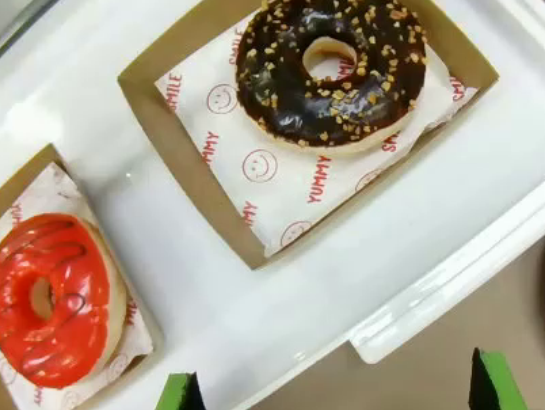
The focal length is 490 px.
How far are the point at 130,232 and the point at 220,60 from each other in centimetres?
10.8

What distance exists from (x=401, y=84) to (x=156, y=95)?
5.19 inches

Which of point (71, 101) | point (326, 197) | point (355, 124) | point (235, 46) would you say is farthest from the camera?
point (71, 101)

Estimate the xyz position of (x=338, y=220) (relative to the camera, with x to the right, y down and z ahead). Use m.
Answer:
(0.032, 0.007, 0.237)

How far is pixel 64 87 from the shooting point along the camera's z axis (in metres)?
0.298

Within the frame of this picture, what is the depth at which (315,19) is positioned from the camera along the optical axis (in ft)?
0.735

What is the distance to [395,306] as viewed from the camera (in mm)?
211

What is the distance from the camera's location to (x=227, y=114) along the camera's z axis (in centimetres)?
26.1

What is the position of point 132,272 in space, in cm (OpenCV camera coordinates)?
(-7.8, 3.6, 26.2)

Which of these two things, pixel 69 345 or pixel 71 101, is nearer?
pixel 69 345

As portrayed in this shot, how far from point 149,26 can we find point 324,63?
0.122m

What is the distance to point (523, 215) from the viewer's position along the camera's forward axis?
7.97 inches

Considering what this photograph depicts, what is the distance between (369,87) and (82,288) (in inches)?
6.50

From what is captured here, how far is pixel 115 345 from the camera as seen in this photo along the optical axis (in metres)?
0.237

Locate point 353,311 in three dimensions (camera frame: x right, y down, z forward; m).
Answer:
(0.038, 0.051, 0.227)

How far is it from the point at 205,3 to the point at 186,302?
15.8cm

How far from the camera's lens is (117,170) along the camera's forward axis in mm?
276

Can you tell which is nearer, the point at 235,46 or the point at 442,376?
the point at 442,376

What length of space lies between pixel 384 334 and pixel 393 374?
3.1 centimetres

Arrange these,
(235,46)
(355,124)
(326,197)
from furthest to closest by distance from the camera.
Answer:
(235,46) > (326,197) > (355,124)

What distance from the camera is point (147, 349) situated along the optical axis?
23.6 cm

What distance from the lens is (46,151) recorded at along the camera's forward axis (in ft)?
0.836

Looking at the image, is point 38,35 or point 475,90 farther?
point 38,35
